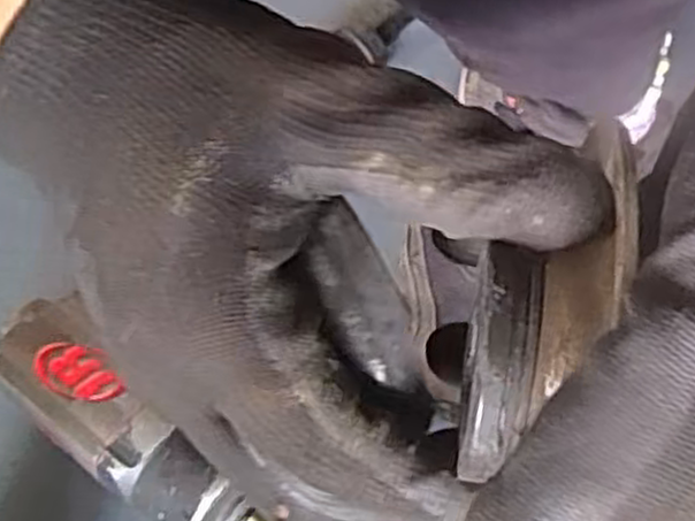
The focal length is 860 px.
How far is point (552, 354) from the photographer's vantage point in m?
0.153

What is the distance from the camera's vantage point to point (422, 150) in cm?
17.1

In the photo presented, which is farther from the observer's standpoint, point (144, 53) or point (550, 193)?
point (144, 53)

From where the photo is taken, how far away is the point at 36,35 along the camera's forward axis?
0.641 ft

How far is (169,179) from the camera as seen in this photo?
0.582 feet

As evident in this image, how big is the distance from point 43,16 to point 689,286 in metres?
0.146

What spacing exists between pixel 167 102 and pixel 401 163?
4.8 centimetres

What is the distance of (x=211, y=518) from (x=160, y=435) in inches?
1.91

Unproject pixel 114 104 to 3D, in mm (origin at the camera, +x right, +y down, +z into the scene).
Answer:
(-45, -30, 187)

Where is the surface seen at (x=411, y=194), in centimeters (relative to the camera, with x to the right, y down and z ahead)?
(1.4, -1.2, 17.5)

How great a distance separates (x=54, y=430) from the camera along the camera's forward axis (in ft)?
1.485

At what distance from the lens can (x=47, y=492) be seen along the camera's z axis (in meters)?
0.506

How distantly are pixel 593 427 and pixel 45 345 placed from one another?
0.410 metres

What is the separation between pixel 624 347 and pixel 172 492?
1.173 feet

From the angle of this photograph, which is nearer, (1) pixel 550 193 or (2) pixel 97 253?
(1) pixel 550 193

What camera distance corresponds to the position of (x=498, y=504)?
11.5cm

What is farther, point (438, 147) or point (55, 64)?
point (55, 64)

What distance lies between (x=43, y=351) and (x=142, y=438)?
2.95 inches

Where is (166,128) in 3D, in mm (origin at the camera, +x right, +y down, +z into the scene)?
(-34, -25, 180)

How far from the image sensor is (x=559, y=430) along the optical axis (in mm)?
112

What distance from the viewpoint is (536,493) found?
0.111 m
